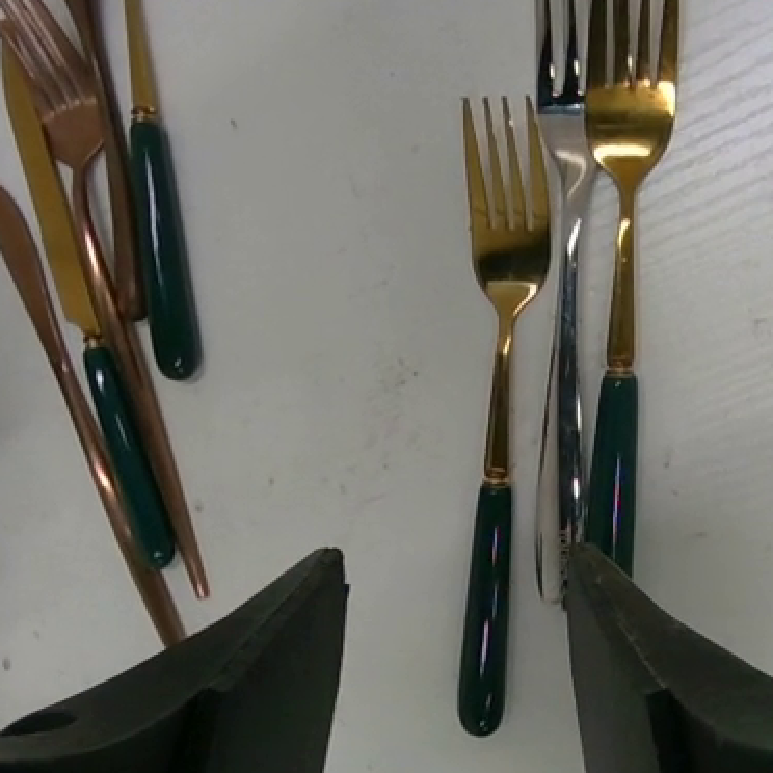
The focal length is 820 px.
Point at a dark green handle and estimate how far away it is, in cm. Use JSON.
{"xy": [163, 262], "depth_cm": 27.2}
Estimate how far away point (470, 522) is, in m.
0.26
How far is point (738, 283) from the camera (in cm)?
22.1
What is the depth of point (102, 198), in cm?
28.3
